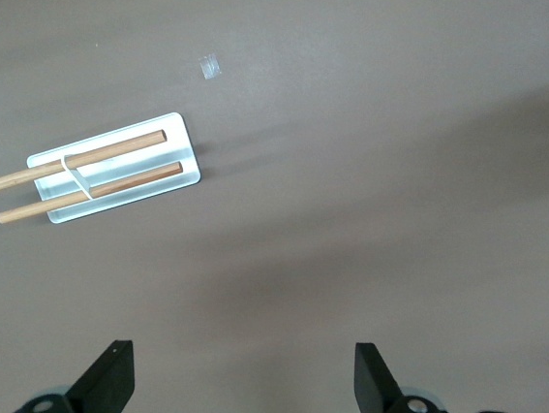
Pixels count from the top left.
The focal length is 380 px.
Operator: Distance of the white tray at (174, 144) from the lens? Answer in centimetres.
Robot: 55
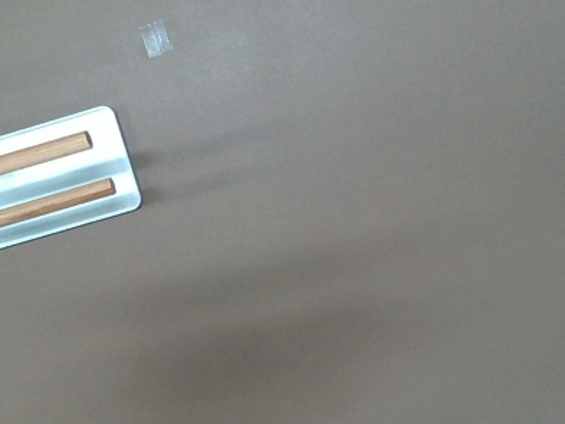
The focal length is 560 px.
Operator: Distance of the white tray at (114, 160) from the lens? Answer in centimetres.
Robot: 55
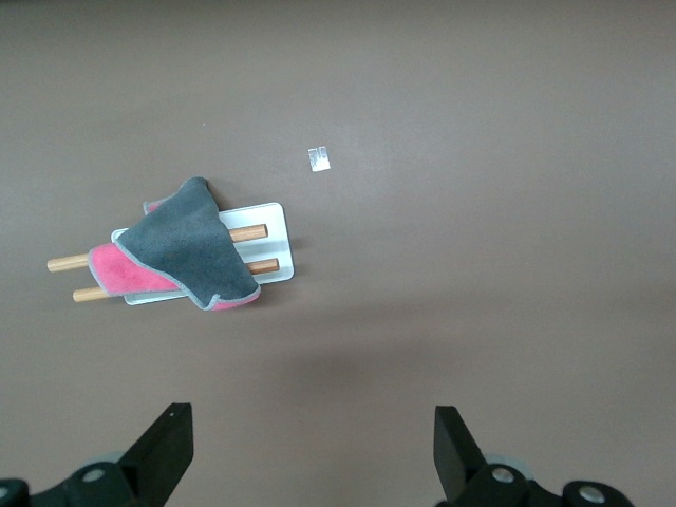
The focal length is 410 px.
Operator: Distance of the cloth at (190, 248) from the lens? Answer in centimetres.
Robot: 43
